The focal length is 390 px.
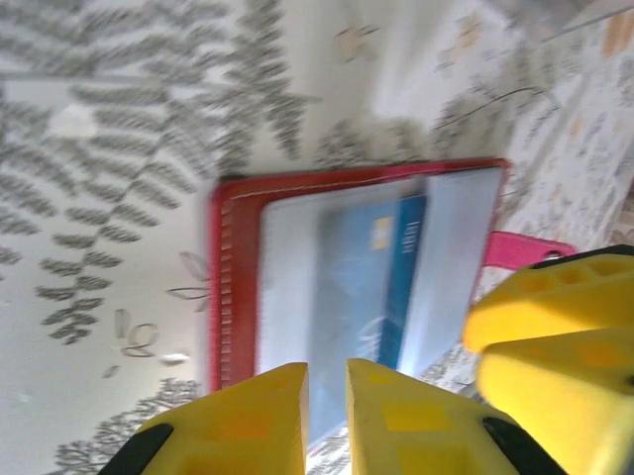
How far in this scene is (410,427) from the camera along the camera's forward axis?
0.073 metres

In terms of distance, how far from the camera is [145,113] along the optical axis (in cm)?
7.2

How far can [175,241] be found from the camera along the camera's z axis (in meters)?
0.085

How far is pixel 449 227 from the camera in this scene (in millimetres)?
157

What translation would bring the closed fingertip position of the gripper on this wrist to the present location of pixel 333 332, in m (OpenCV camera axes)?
(0.002, -0.004, 0.030)

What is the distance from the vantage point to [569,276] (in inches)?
5.37

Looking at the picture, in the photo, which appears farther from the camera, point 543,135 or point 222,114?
point 543,135

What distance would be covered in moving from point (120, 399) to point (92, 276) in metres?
0.032

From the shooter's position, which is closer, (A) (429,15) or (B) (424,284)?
(A) (429,15)

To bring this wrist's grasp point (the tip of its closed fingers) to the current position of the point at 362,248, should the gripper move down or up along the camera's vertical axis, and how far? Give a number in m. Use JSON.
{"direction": "up", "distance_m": 0.031}

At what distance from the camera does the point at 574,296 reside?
0.125m

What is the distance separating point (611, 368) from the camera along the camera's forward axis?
9.2 cm

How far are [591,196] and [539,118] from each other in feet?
0.727

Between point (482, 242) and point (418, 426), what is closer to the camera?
point (418, 426)

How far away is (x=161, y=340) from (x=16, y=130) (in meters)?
0.053

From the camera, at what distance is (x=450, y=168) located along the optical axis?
0.506ft

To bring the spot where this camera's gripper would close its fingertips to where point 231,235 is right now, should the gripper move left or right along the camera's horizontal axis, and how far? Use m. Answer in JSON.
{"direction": "left", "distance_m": 0.023}

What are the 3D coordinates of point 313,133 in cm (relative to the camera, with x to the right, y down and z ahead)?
(-0.2, -2.8, 10.3)

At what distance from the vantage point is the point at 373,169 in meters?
0.122

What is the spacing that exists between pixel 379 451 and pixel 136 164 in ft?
0.216

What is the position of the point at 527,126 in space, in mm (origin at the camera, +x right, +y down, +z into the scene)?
(110, -60, 204)

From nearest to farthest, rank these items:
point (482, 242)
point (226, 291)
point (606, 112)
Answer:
1. point (226, 291)
2. point (482, 242)
3. point (606, 112)

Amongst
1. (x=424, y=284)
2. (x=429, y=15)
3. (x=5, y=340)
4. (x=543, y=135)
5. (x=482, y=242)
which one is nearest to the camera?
(x=5, y=340)

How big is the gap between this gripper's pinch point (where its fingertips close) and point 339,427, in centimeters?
6.7

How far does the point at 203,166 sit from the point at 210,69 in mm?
20

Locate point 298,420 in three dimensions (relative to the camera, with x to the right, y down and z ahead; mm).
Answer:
(-4, 35, 74)

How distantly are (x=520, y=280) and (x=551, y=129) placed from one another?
0.140 meters
